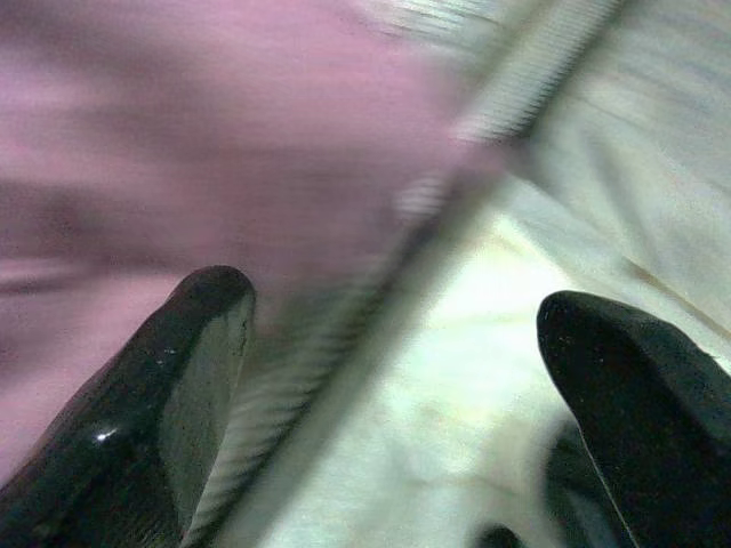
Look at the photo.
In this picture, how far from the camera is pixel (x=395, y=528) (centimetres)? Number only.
55.1
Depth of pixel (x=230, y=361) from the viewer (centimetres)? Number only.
8.7
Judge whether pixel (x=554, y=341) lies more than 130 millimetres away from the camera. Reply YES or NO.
NO.
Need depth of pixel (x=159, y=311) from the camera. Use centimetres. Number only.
7.7
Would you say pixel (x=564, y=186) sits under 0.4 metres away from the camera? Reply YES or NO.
NO.
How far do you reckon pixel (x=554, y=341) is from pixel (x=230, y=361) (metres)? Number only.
0.065
